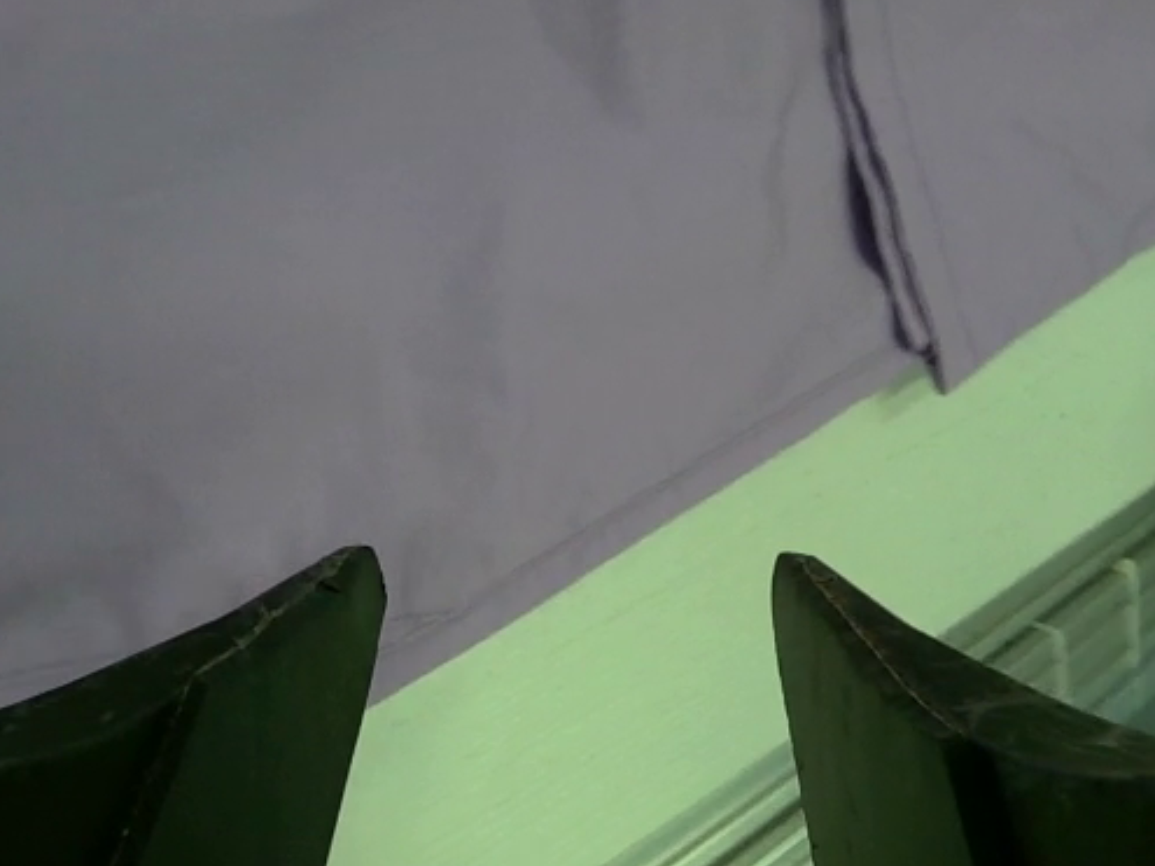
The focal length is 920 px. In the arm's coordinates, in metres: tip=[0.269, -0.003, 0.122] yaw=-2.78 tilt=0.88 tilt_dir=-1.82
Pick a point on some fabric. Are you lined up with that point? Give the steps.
Fabric: at (407, 229)
Going straight down, the gripper lands at: (348, 467)
Error right in the picture ~ 0.018 m
Error up in the picture ~ 0.059 m
Picture right, in the arm's axes = (cos(yaw), sin(yaw)) = (cos(-2.78), sin(-2.78)) = (-0.935, -0.354)
Picture up, in the arm's axes = (-sin(yaw), cos(yaw)) = (0.354, -0.935)
Move = error right * picture right + error up * picture up = 0.018 * (-0.935, -0.354) + 0.059 * (0.354, -0.935) = (0.004, -0.062) m
New position = tip + move = (0.269, -0.003) + (0.004, -0.062) = (0.273, -0.065) m
Distance to move = sqrt(0.004**2 + (-0.062)**2) = 0.062 m
Lined up (within 0.02 m)? 0.062 >= 0.02, so no
